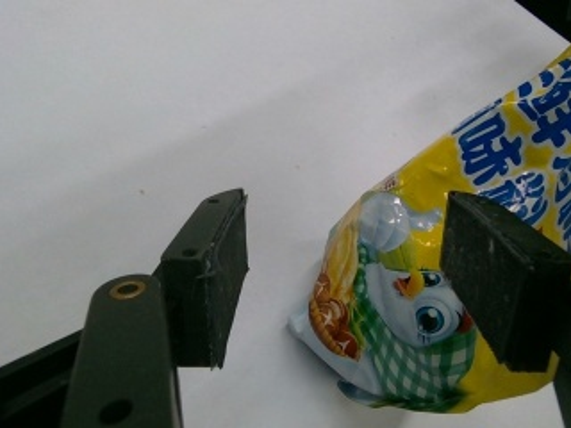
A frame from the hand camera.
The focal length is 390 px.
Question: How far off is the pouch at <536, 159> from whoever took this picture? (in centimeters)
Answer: 12.2

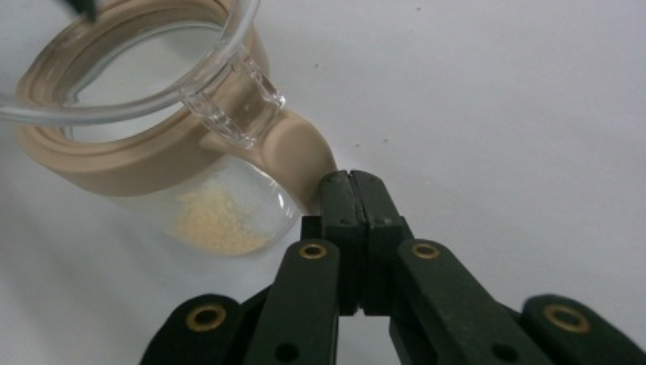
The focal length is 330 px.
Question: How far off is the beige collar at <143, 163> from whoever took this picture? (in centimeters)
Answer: 8.9

